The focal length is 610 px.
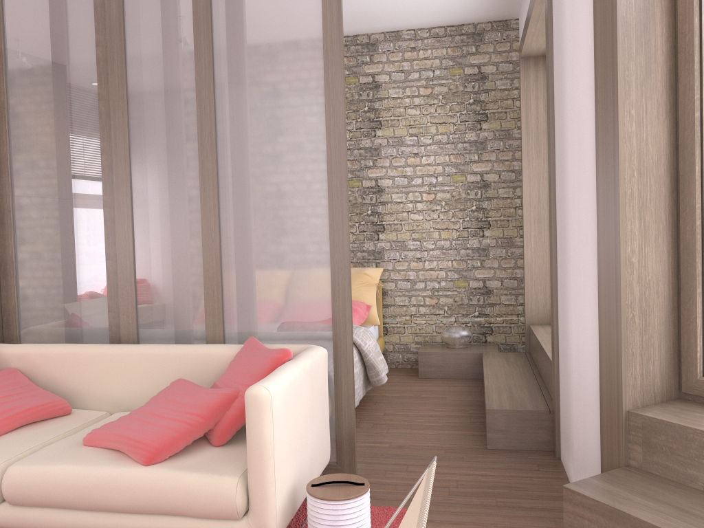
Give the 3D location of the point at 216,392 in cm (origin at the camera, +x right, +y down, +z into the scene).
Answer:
(-57, 54, 256)

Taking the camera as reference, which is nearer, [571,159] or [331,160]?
[571,159]

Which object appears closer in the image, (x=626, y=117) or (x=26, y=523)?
(x=26, y=523)

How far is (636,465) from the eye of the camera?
8.58 feet

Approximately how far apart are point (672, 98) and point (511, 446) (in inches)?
80.9

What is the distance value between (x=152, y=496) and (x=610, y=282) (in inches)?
80.5

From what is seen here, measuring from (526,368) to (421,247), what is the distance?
1675mm

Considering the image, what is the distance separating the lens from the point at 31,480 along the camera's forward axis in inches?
90.5

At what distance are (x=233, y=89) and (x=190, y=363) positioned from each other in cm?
143

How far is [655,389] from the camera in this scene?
273cm

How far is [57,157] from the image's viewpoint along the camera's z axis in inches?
139

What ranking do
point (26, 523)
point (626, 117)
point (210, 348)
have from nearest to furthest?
1. point (26, 523)
2. point (626, 117)
3. point (210, 348)

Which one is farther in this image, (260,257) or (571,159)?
(260,257)

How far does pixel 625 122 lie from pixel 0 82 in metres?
3.39

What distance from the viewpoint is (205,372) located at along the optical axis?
9.89 ft

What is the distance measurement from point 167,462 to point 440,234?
3.98 m

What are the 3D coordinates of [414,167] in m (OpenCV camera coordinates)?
(0.60, -0.92, 5.84)

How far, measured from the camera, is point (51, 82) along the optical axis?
3505 millimetres

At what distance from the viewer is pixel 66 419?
2.94 meters

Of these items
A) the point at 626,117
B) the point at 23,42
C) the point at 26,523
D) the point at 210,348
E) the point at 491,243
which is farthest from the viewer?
the point at 491,243

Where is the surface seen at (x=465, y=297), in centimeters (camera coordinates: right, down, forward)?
(107, 32, 579)

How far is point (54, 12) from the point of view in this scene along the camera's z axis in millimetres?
3483

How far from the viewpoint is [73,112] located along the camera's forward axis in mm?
3486
